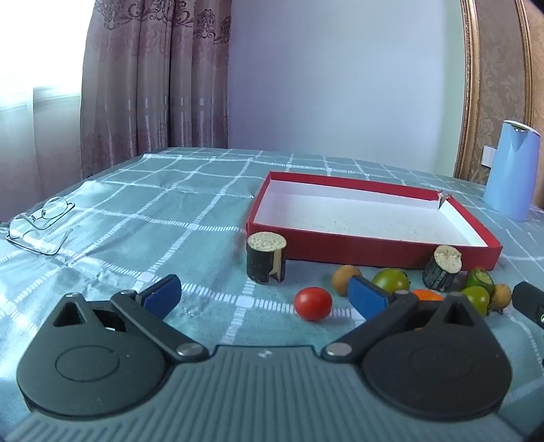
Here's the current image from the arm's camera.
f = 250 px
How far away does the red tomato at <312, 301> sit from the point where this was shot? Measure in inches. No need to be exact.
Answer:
7 inches
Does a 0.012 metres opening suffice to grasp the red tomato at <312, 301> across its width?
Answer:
nope
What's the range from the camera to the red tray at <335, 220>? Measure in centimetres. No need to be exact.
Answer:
32 centimetres
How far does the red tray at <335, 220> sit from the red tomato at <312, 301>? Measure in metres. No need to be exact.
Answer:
0.17 metres
